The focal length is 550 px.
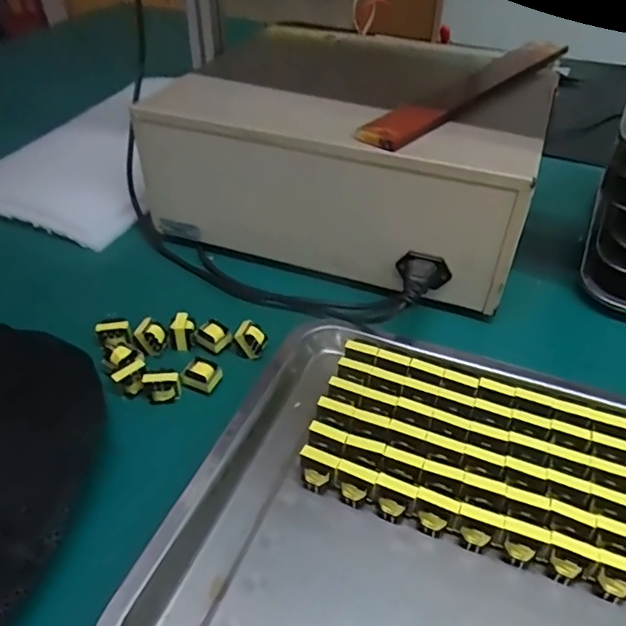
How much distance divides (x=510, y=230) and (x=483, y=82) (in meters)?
0.199

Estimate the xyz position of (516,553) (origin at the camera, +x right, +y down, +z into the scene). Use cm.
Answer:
(11.4, 13.4, 30.7)

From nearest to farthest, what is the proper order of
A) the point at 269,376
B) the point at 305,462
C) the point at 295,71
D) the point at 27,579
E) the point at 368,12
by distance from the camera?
the point at 27,579 < the point at 305,462 < the point at 269,376 < the point at 295,71 < the point at 368,12

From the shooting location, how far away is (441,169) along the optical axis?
16.59 inches

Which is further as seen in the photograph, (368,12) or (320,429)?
(368,12)

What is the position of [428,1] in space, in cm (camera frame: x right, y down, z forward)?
(43.8, -118.2, 208.9)

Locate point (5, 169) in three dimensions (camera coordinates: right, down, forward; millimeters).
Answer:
(-360, -168, 643)

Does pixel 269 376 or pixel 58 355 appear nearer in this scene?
pixel 58 355

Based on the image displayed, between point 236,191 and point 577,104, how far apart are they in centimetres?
60.9

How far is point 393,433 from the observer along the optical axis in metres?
0.357

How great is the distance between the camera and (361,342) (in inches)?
16.37

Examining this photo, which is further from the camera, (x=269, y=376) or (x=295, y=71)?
(x=295, y=71)

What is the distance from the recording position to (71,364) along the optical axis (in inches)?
14.11

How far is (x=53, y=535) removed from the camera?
11.83 inches

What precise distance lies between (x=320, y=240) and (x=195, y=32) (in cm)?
26.2

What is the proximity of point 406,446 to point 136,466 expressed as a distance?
0.175m

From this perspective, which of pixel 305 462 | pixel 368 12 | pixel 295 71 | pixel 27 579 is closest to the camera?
pixel 27 579

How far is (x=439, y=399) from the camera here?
0.382 m

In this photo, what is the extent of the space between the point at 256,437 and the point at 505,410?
0.168m

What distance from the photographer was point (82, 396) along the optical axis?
355 millimetres

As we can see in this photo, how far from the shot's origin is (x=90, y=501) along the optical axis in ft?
1.063

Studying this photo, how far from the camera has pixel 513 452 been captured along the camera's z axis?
0.349m

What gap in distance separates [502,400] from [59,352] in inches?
11.84
